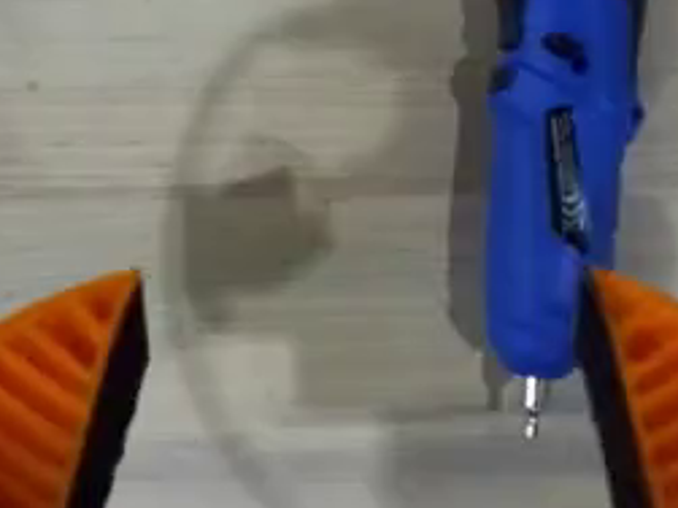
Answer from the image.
depth to the screwdriver at (565, 95) (cm) = 33.2
the surface at (509, 444) vs the surface at (525, 255) depth delta (cm) = 5.2
the surface at (25, 147) camera range (cm) = 36.7
range the screwdriver at (565, 95) to the surface at (379, 109) (cm) = 7.2
the surface at (131, 6) range from camera (cm) = 36.2
the surface at (641, 217) depth value (cm) = 37.9
lens-to-surface at (638, 109) distance (cm) = 34.5
the surface at (379, 109) camera distance (cm) = 37.0
